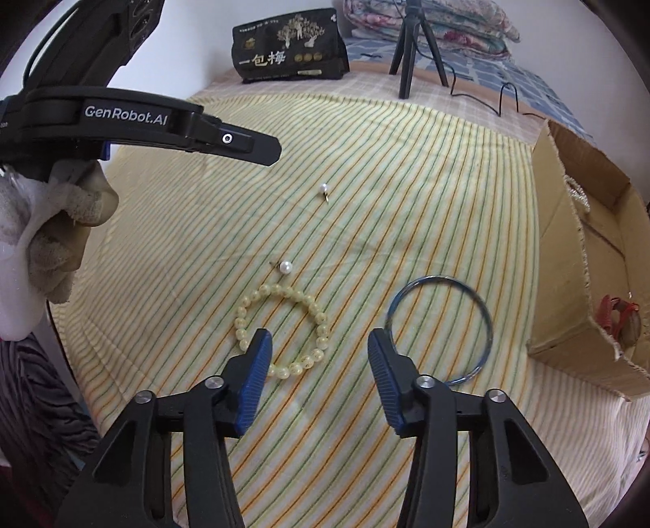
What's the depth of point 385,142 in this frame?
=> 8.7in
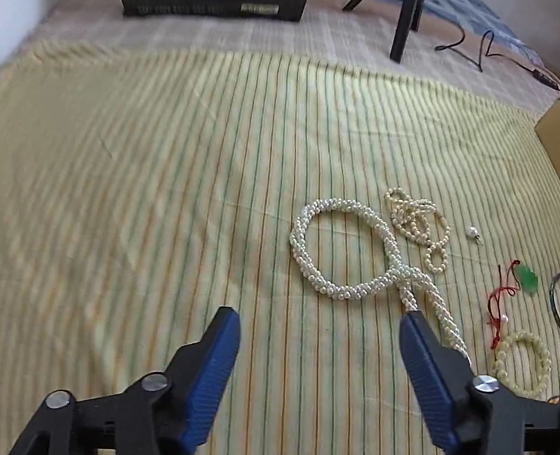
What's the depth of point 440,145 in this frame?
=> 11.4in
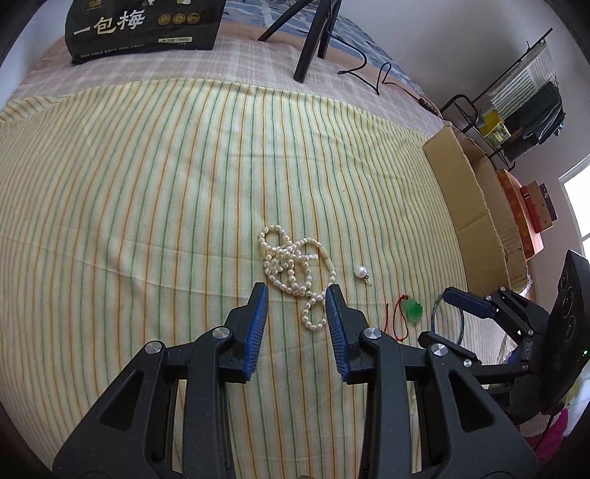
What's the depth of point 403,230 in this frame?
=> 7.8in
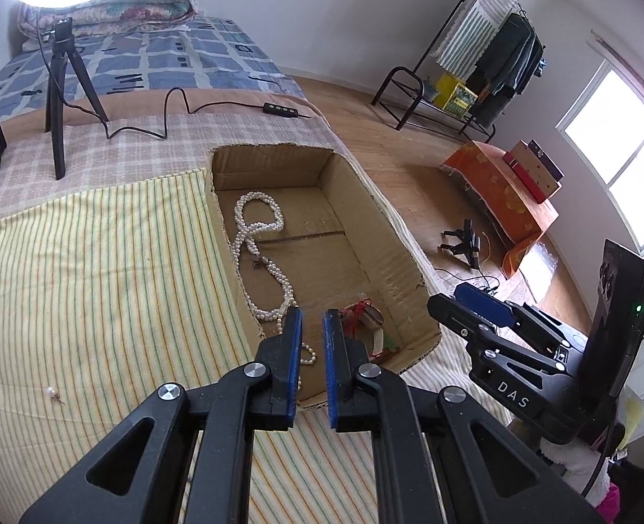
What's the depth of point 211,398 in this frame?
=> 2.7in
